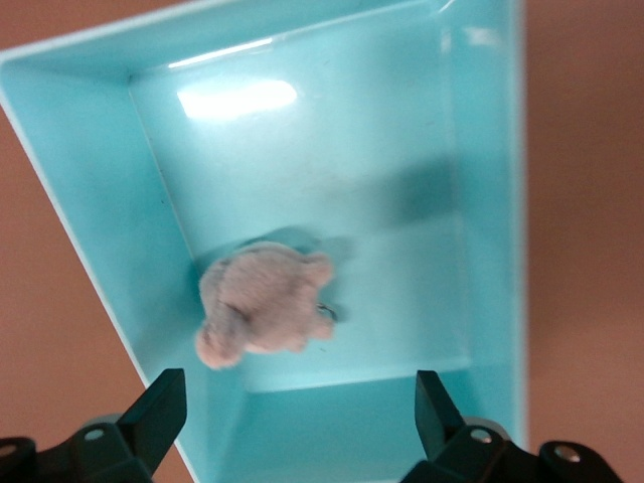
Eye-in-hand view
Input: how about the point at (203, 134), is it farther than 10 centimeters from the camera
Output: Yes
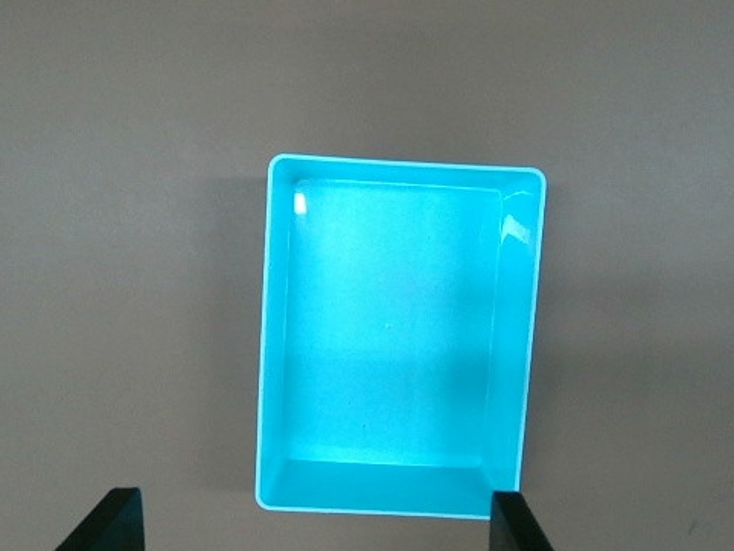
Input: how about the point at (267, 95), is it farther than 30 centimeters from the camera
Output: Yes
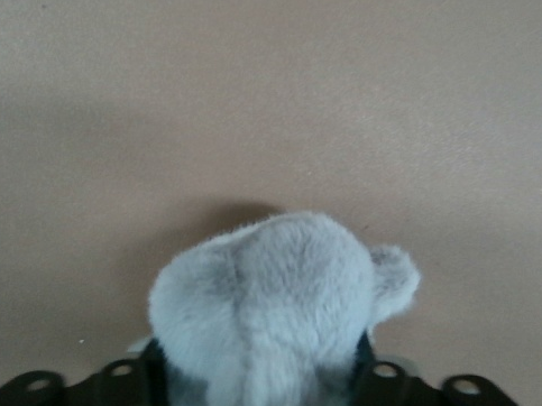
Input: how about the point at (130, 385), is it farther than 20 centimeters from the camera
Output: No
